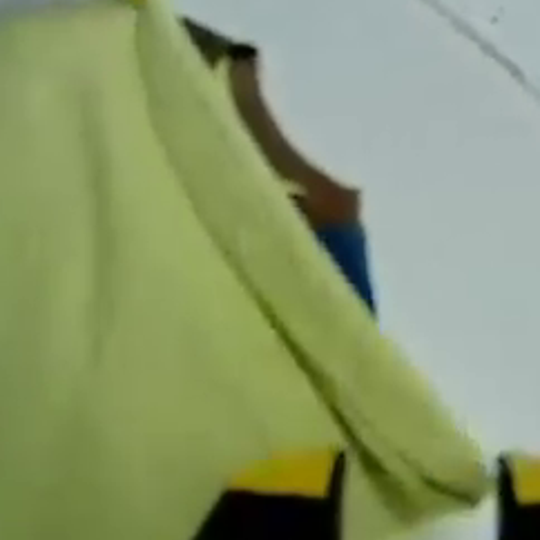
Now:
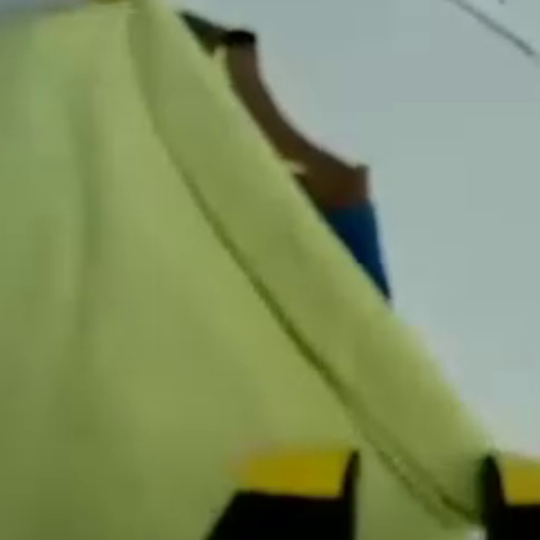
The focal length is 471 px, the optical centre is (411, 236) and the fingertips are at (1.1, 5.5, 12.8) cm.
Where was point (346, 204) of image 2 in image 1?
[340, 226]
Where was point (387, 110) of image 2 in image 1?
[378, 131]
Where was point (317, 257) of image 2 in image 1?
[314, 274]
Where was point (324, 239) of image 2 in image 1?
[319, 259]
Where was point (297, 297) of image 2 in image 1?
[295, 311]
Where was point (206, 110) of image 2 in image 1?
[208, 123]
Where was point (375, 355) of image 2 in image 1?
[369, 369]
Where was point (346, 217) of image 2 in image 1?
[339, 239]
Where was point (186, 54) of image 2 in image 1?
[189, 64]
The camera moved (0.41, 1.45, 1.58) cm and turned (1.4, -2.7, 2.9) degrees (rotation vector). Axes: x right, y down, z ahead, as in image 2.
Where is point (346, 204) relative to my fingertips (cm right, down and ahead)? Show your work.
In image 1: (340, 226)
Lens distortion: small
Corrected for the turn = (340, 226) rotated by (-1.4, 2.7, -2.9) degrees = (362, 241)
Parallax in y = 241 - 204 = 37 px
Pixels from centre = 241 - 236 = 5 px
Depth = (focal length * move down - pixels from centre * move ahead) / parallax = (471 * 1.45 - 5 * 1.58) / 37 = (682.95 - 7.9) / 37 = 675.05 / 37 = 18.2 cm
Right of the camera = (x - centre x) * depth / focal length = (346 - 411) * 18.2 / 471 = -2.5 cm
Down from the camera = (y - centre y) * depth / focal length = (204 - 236) * 18.2 / 471 = -1.2 cm
From the fingertips = (right, down, depth) - fingertips = (-2.5, -1.2, 18.2) - (1.1, 5.5, 12.8) = (-3.6, -6.7, 5.4) cm
Is that point where the fingertips would close? no
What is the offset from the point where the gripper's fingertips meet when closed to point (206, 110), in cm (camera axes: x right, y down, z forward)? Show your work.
In image 1: (208, 123)
Lens distortion: too large to triangulate
Depth by eye: about 17.7 cm
Right of the camera: about -8.5 cm
Down from the camera: about -5.3 cm
From the fingertips = (right, down, depth) - fingertips = (-8.5, -5.3, 17.7) - (1.1, 5.5, 12.8) = (-9.6, -10.8, 4.9) cm
Is that point where the fingertips would close? no
